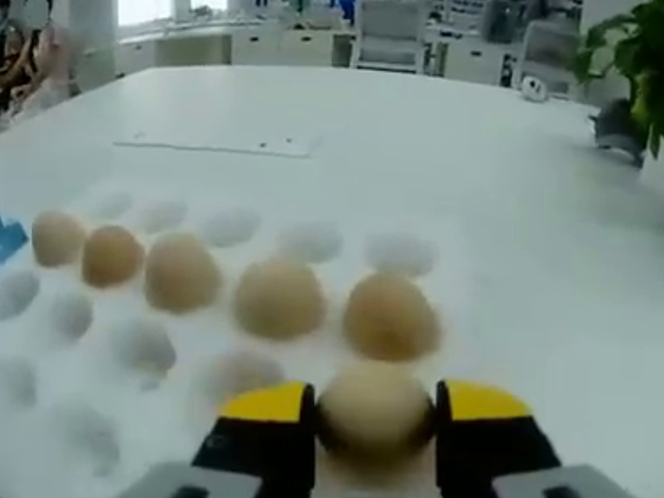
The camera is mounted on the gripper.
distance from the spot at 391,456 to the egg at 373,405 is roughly 17 mm
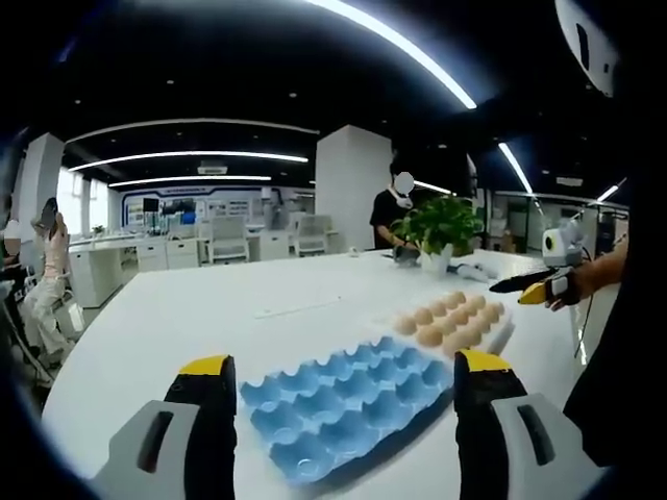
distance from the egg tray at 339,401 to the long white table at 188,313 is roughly 440 mm
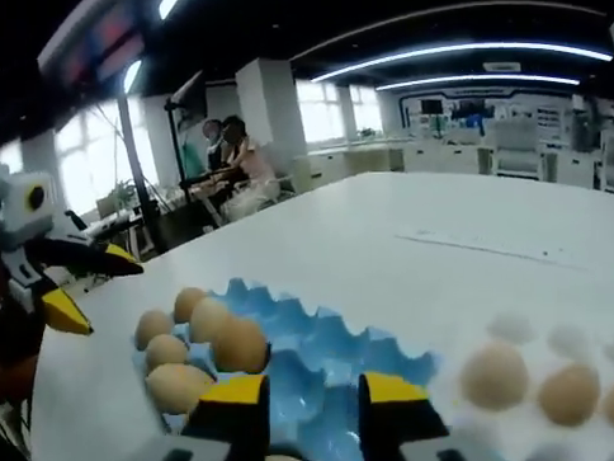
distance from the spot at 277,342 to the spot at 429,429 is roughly 132 mm
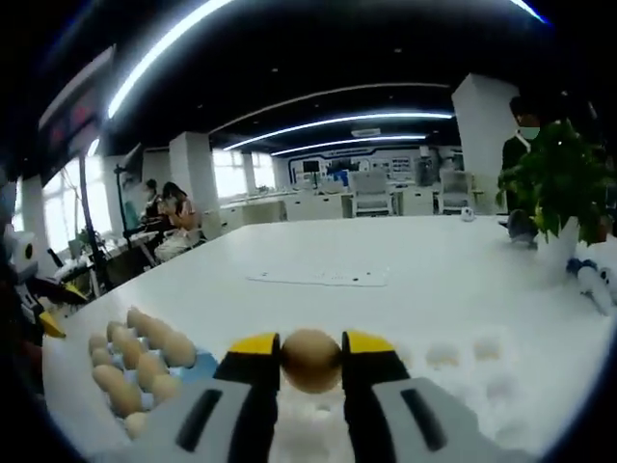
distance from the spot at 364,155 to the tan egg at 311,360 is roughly 5795 mm
